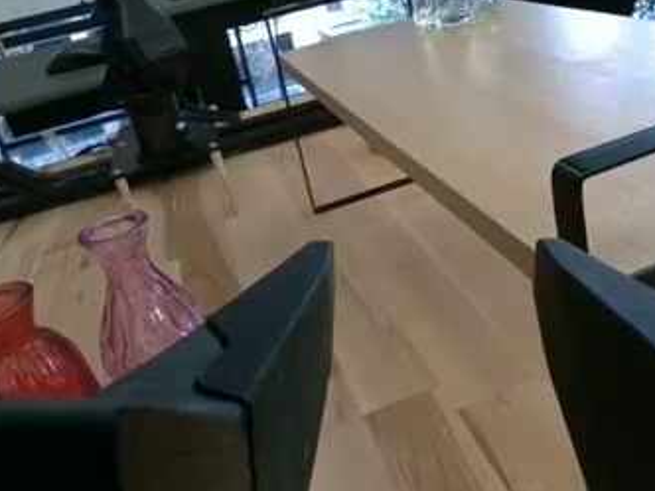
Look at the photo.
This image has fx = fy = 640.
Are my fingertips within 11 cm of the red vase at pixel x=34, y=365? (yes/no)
no
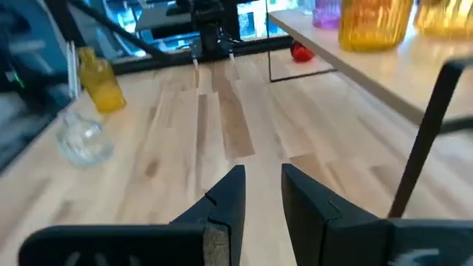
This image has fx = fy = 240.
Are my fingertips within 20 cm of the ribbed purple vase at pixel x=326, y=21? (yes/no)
no
